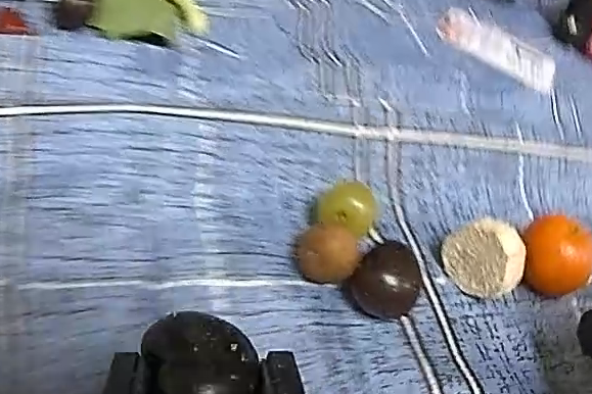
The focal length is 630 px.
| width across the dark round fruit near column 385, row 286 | 3cm |
